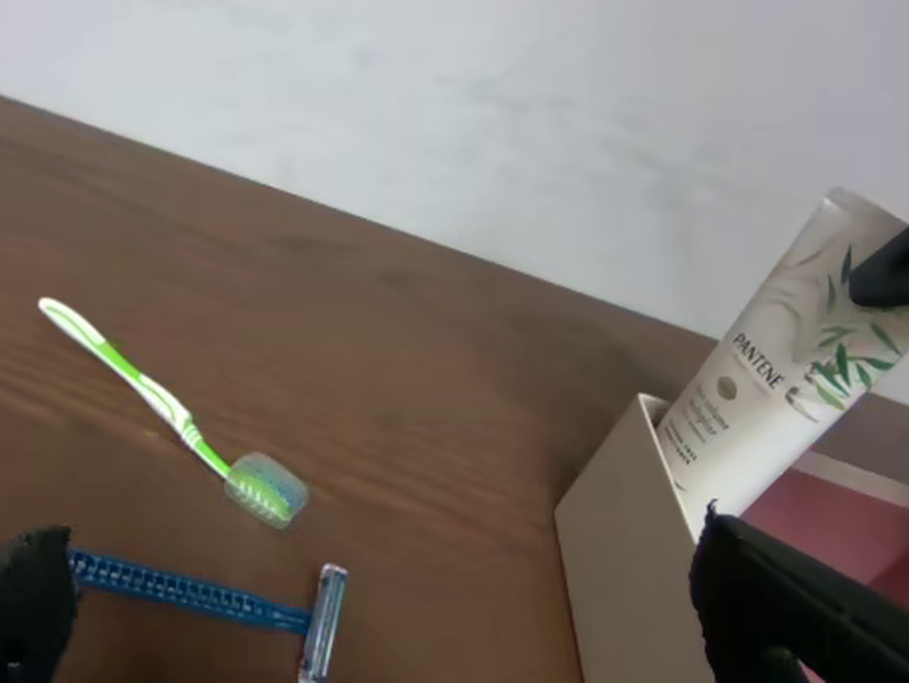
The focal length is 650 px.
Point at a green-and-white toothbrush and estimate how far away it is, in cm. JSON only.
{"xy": [261, 485], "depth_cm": 29.4}
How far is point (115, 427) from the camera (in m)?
0.309
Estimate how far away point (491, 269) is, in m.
0.610
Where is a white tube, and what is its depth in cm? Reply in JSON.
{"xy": [809, 349], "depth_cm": 23.8}
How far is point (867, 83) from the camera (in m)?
0.521
